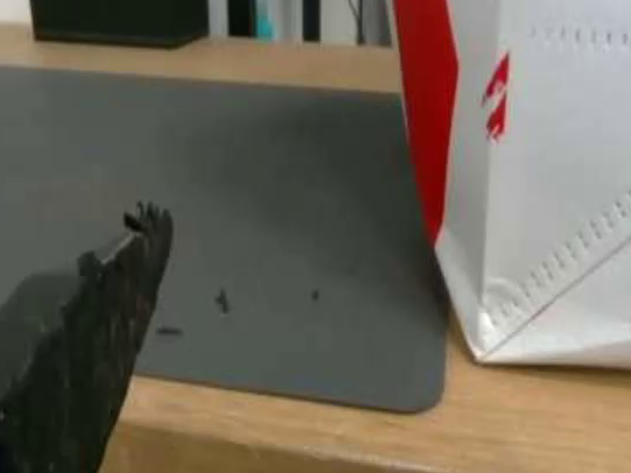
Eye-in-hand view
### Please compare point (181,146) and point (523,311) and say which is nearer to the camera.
Point (523,311)

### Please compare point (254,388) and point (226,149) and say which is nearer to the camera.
Point (254,388)

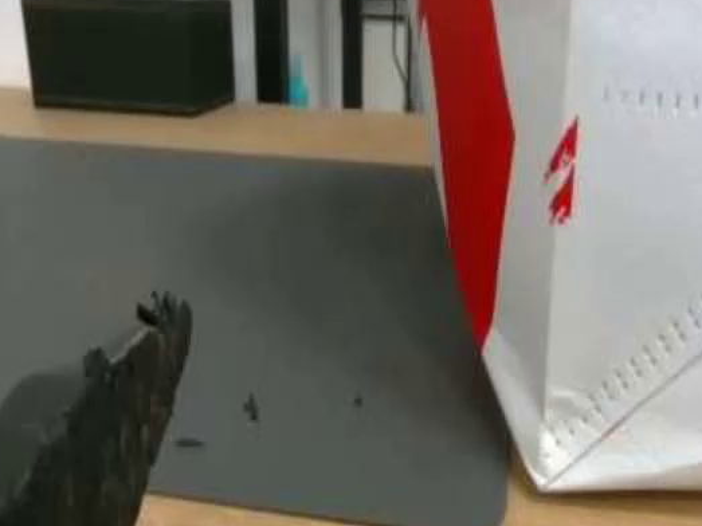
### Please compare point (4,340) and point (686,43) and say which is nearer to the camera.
Point (686,43)

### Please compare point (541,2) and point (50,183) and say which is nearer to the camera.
Point (541,2)

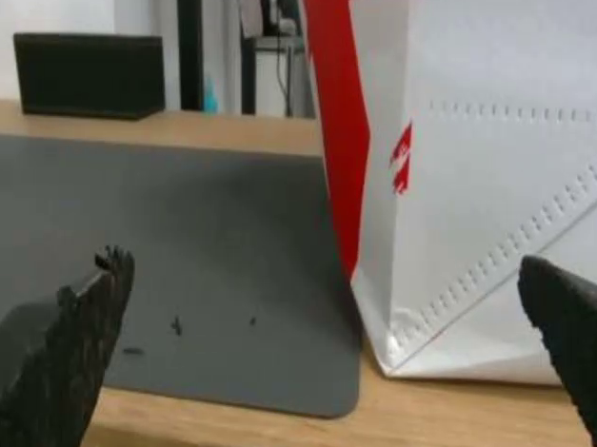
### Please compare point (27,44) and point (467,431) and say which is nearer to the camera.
Point (467,431)

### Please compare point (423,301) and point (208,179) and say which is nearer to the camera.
Point (423,301)

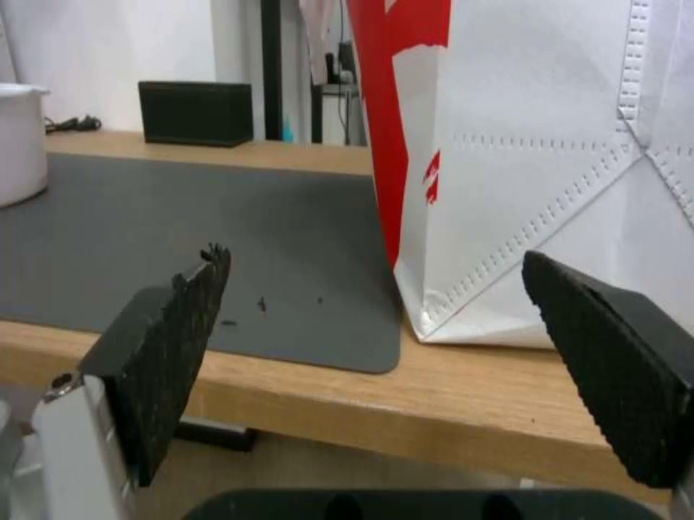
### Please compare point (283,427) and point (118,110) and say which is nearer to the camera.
Point (283,427)

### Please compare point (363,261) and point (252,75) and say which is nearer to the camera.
Point (363,261)

